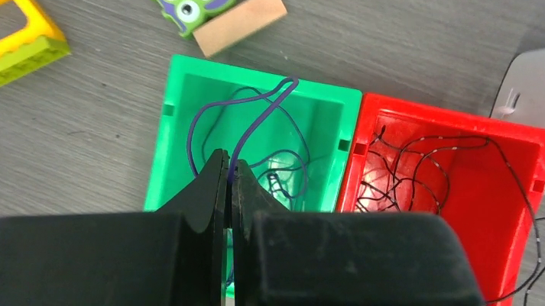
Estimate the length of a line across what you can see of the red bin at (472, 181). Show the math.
Actual size: about 11.6 cm
Edge pixels: (346, 172), (530, 217)
Size in the image = sqrt((530 - 346)^2 + (217 - 172)^2) = 189 px
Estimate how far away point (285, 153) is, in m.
0.281
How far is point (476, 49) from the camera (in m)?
0.270
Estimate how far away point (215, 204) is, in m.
0.087
